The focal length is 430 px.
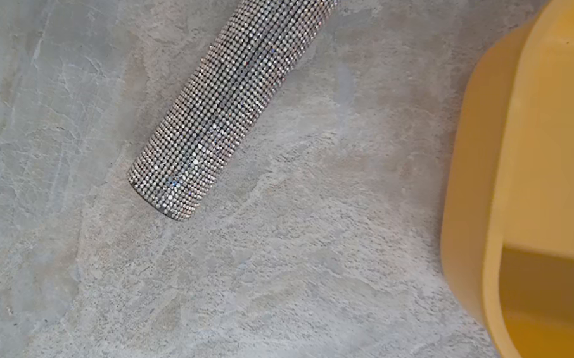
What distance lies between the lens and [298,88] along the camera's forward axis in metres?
0.23

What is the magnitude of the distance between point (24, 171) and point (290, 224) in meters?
0.15

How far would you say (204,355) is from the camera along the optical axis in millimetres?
233

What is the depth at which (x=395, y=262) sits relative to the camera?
24.1 centimetres

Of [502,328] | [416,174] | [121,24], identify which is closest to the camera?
[502,328]

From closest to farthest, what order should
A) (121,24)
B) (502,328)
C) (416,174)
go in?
1. (502,328)
2. (121,24)
3. (416,174)

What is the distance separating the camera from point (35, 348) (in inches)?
8.76

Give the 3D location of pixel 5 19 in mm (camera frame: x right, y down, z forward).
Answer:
(-156, -83, 207)

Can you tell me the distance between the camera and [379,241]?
0.24 meters

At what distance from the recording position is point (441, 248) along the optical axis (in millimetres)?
231

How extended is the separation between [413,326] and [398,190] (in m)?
0.07

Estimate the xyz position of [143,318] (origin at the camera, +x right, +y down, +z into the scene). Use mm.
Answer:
(-80, 73, 228)

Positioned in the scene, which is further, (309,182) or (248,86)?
(309,182)

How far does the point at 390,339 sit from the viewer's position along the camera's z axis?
0.24m

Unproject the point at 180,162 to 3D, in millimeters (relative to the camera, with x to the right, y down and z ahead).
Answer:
(-50, -7, 191)

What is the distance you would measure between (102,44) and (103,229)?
0.314ft

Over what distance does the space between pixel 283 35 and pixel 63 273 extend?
0.551ft

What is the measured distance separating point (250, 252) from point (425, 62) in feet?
0.42

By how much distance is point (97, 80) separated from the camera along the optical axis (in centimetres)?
21.5

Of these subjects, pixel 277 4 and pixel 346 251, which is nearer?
pixel 277 4

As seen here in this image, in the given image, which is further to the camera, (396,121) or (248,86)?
(396,121)

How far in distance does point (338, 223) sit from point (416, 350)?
0.07m

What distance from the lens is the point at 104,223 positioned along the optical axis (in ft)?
0.73
